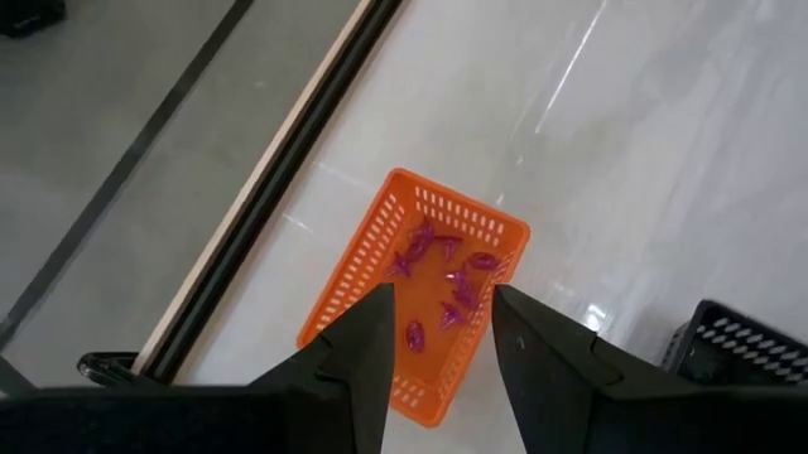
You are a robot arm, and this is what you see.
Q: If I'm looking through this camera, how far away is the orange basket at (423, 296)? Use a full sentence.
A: The range from the camera to the orange basket at (423, 296) is 337mm.
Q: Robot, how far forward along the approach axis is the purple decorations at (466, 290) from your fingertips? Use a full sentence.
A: Only counting the approach direction, the purple decorations at (466, 290) are forward of the fingertip plane by 198mm.
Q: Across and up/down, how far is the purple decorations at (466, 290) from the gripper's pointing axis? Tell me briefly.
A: Shift 37mm to the right and 103mm down.
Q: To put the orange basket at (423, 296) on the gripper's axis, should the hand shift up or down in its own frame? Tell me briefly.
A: Move down.
